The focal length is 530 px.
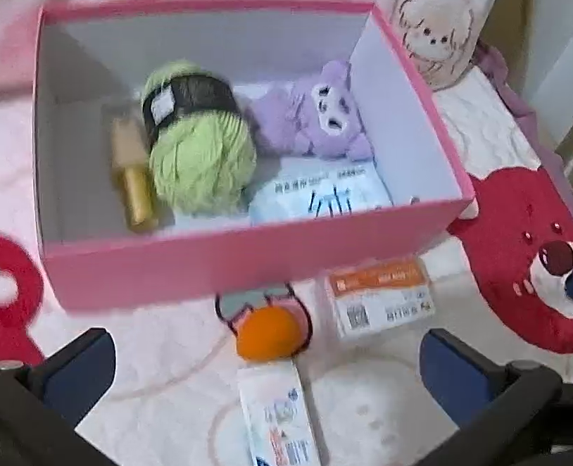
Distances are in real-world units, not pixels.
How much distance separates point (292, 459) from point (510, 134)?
425 mm

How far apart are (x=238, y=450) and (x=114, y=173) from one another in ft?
0.73

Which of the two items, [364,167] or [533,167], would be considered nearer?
[364,167]

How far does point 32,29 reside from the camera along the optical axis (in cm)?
35.3

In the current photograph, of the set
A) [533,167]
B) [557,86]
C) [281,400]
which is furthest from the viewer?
[557,86]

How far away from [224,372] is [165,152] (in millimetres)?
163

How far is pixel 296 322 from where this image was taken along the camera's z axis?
1.198 feet

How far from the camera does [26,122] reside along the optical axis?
1.353 feet

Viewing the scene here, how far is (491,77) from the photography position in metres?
0.59

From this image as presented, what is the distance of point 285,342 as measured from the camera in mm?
353

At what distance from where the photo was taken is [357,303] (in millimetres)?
381

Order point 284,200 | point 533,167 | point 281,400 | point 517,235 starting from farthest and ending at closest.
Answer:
point 533,167 > point 517,235 > point 284,200 > point 281,400

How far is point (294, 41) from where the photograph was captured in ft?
1.47

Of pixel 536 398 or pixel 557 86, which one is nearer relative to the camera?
pixel 536 398

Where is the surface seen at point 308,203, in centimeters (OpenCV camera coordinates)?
(1.8, -2.5, 43.1)

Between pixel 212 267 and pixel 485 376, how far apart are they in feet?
0.81

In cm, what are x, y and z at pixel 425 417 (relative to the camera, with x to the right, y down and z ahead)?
(10.6, 14.1, 37.5)

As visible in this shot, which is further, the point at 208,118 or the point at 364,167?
the point at 364,167

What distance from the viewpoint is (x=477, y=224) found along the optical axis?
47.8 cm

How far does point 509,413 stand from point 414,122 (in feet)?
1.18

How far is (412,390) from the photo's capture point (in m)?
0.39

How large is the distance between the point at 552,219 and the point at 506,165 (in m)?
0.08

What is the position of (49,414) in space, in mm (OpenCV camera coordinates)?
(-37, 29, 74)
